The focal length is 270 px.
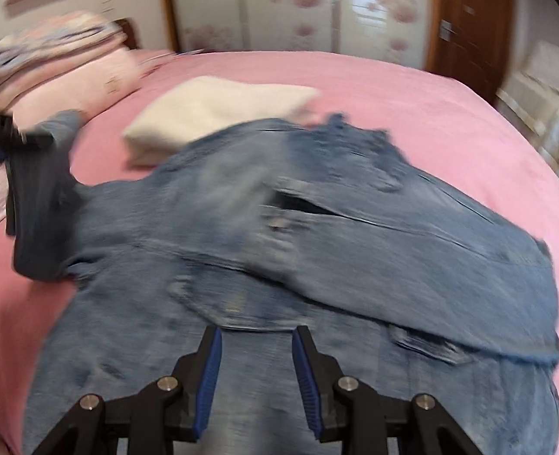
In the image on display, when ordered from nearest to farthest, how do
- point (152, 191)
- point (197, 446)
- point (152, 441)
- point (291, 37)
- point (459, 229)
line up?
1. point (152, 441)
2. point (197, 446)
3. point (459, 229)
4. point (152, 191)
5. point (291, 37)

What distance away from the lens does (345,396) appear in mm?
68

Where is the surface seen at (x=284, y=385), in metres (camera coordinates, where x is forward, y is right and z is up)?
(0.167, 0.006, -0.112)

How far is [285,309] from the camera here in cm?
21.4

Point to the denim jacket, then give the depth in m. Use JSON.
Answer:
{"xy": [299, 247], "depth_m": 0.257}

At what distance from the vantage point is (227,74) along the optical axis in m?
0.843

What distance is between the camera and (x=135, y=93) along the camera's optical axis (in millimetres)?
798

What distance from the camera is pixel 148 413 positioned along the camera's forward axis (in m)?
0.055

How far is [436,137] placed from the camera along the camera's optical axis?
1.539 ft

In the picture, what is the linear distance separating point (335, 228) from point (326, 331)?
0.365ft

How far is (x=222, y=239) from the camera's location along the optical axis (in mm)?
262

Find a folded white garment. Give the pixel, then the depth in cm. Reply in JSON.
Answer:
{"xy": [212, 112], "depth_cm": 39.9}

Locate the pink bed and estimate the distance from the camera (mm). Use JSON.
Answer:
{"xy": [407, 95], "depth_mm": 693}

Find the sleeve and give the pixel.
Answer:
(38, 182)

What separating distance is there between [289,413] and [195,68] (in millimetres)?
1248

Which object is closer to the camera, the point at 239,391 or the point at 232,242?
the point at 239,391

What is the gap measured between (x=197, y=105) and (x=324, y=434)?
18.37 inches

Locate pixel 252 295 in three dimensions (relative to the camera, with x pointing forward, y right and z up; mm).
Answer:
(221, -23, -58)

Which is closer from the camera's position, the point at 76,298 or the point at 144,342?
the point at 144,342

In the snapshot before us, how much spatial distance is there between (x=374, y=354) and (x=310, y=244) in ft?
0.395

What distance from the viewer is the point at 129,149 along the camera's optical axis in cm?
37.5
